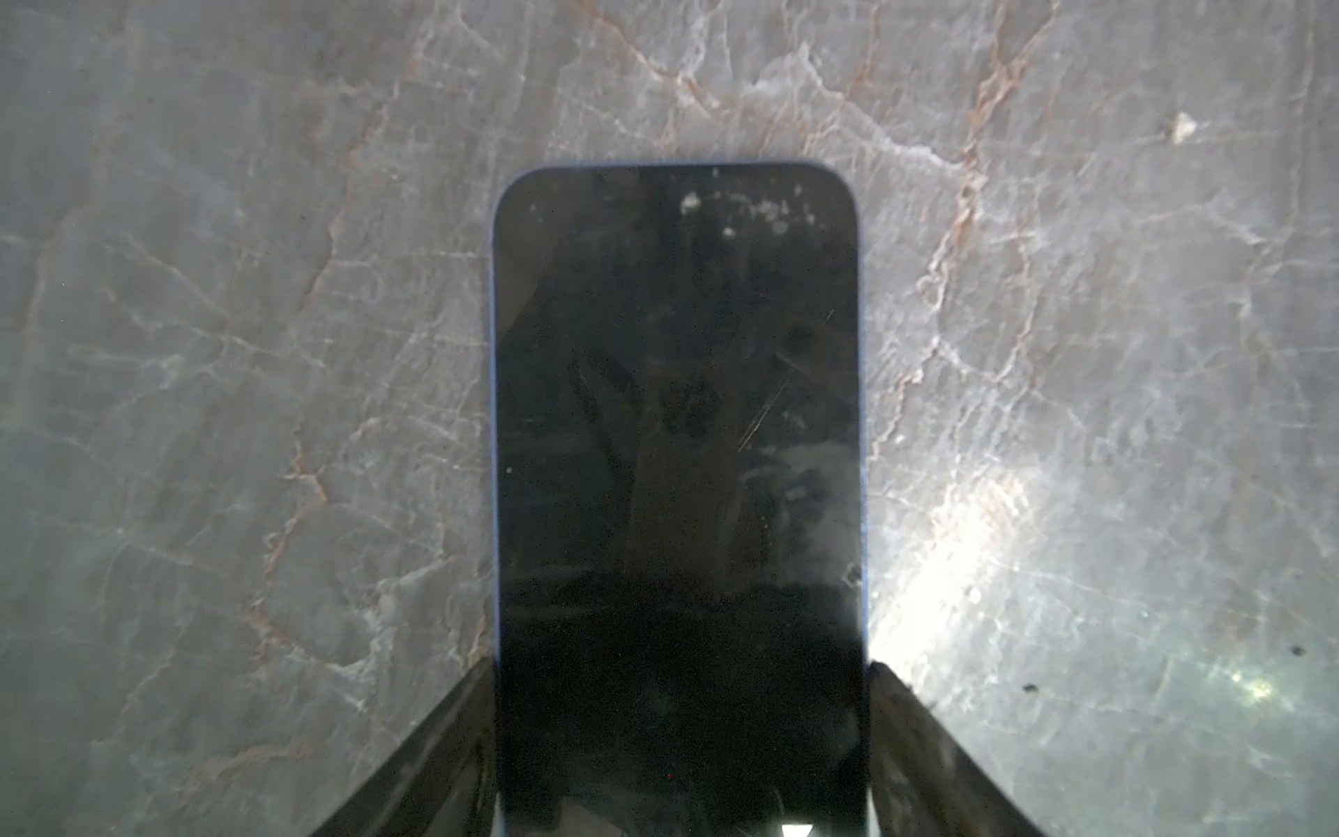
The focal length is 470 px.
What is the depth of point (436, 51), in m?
0.096
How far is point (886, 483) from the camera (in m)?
0.098
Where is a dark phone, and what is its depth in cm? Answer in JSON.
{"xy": [685, 719], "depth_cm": 9.2}
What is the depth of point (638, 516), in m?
0.091
